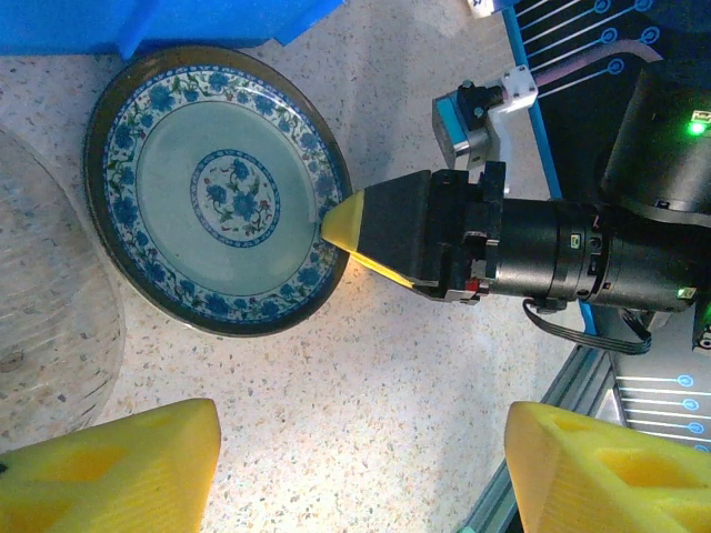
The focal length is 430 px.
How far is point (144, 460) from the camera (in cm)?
6.5
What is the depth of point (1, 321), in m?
0.16
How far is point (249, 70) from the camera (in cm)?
23.6
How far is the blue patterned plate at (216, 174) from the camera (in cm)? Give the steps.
Physical size ≈ 14.5 cm
Edges: (217, 49), (217, 332)
Size in pixels = 332 − 49 = 283 px
Distance = focal length × physical size / size in pixels = 430 × 14.5 / 283 = 22.0 cm
